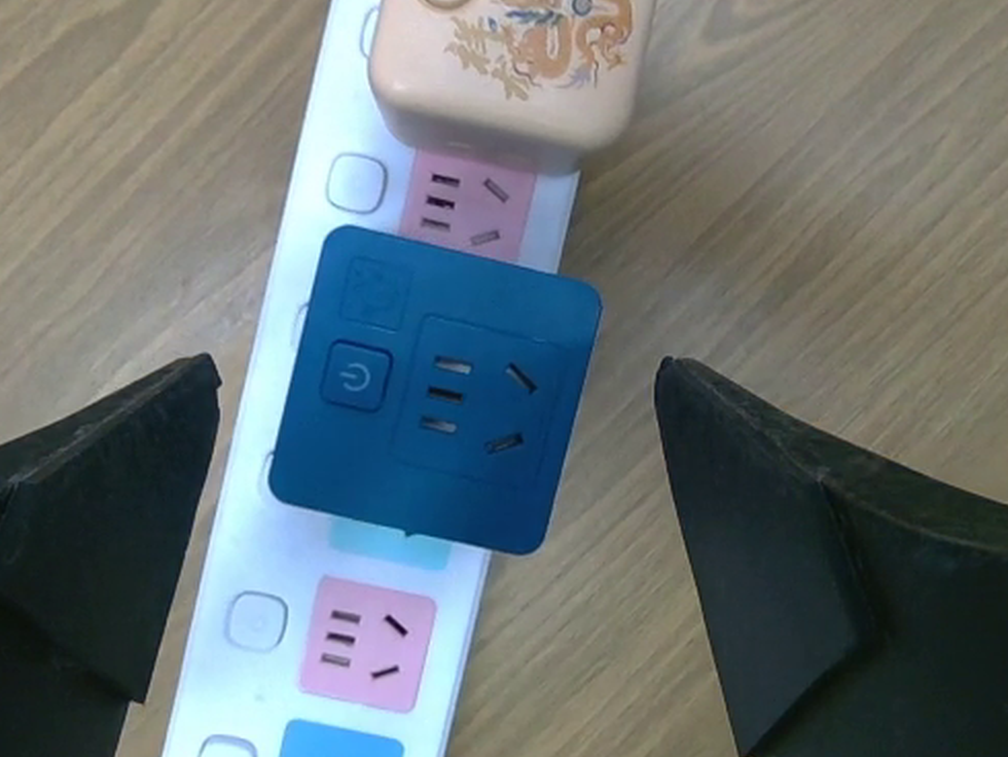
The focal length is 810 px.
In which direction, leftward or rightward from the camera, would a sideways sweep of the blue cube plug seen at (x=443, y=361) bring it into contact with the white power strip?
(1) leftward (2) rightward
=> 1
Sweeping your eyes left to right across the picture, which one do you see second, the white power strip or the blue cube plug?
(1) the blue cube plug (2) the white power strip
=> 1
